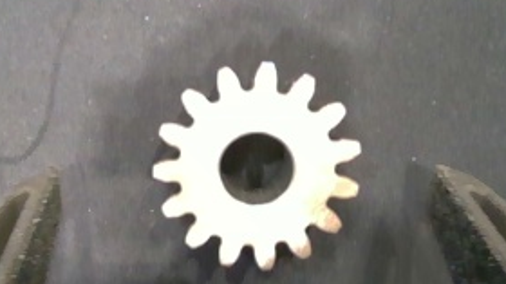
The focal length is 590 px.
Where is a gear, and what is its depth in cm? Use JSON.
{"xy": [257, 111], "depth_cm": 11.7}
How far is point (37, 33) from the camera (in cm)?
14.0
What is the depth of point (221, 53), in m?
0.14
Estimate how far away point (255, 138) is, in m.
0.14
